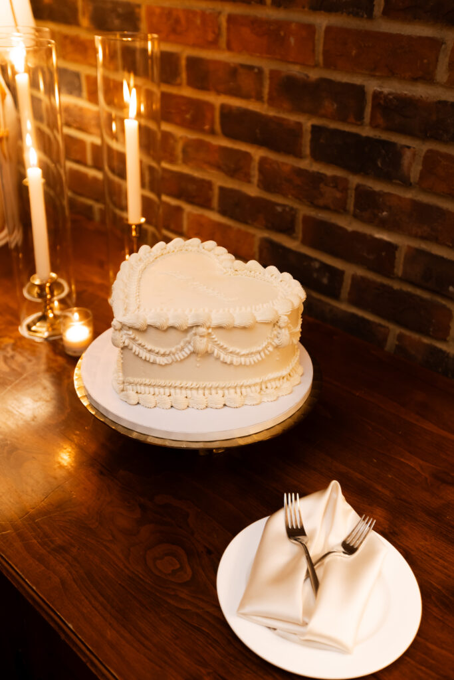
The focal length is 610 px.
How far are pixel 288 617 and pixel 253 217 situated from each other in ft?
3.01

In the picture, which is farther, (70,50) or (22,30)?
(70,50)

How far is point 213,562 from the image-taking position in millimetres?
750

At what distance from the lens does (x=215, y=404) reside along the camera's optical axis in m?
0.85

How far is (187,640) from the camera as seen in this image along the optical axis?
0.66 meters

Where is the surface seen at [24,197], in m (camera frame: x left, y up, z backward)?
(0.37, 0.26, -1.12)

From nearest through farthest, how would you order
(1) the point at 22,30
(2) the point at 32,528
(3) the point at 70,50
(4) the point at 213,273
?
1. (2) the point at 32,528
2. (4) the point at 213,273
3. (1) the point at 22,30
4. (3) the point at 70,50

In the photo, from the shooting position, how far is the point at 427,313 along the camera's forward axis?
113 centimetres

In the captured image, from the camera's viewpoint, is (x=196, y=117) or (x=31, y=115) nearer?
(x=31, y=115)

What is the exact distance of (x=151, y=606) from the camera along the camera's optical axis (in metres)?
0.70

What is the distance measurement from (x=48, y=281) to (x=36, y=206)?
144mm

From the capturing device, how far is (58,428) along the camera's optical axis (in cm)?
96

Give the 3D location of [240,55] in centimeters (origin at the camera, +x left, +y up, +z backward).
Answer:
(-3, 57, -123)

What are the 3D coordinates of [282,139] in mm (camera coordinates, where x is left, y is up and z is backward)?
(-112, 402, -1224)

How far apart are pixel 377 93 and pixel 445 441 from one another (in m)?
0.59

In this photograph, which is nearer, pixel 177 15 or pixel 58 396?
pixel 58 396

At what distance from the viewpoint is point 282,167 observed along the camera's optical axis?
1.25 m

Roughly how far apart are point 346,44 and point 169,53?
1.55ft

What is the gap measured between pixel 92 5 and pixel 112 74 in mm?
502

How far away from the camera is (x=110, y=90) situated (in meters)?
1.14

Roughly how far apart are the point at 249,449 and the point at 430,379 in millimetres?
391

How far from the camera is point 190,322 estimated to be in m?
0.81

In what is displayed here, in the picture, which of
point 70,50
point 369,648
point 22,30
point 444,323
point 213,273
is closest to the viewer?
point 369,648
